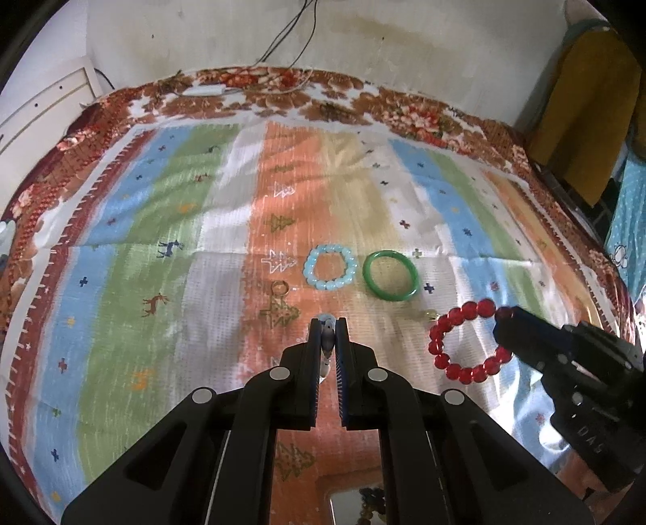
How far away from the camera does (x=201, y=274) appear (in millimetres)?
254

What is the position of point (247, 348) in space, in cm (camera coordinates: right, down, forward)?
(-7.6, 7.7, 21.8)

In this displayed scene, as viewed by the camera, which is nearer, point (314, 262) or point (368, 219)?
point (314, 262)

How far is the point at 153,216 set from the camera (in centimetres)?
28.8

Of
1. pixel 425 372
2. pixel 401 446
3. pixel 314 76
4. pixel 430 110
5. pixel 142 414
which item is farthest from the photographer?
pixel 430 110

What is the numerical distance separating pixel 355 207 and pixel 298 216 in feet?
0.308

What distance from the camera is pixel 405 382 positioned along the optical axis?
0.072 meters

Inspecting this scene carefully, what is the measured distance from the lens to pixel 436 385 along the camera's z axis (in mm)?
229

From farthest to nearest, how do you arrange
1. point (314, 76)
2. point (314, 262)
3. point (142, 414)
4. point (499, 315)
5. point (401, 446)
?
point (314, 76), point (314, 262), point (142, 414), point (499, 315), point (401, 446)

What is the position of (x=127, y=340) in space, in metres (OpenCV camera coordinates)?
(-0.205, 0.076, 0.185)

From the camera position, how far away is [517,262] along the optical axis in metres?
0.396

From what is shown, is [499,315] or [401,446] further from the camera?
[499,315]

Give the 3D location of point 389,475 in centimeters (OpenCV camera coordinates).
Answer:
(1.5, 5.0, 4.3)

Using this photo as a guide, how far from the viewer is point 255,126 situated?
1.592ft

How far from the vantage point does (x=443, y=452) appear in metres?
0.049

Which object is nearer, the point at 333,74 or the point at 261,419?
the point at 261,419

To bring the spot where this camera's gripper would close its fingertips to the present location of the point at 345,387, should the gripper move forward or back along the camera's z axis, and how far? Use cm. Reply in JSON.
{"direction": "back", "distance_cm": 5.7}

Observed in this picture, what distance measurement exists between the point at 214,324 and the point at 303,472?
0.164 m

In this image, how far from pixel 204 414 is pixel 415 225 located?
1.251ft

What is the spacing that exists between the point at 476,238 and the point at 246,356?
16.64 inches

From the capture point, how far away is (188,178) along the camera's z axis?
0.351m

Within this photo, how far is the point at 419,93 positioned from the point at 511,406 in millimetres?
1079

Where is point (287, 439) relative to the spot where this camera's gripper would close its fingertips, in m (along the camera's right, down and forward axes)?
(-0.034, 0.114, 0.044)

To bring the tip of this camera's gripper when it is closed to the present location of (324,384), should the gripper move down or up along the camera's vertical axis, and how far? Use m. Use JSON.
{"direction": "down", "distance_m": 0.075}

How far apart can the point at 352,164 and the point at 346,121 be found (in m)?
0.240

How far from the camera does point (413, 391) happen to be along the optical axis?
0.067 meters

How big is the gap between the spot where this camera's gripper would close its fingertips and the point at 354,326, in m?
0.133
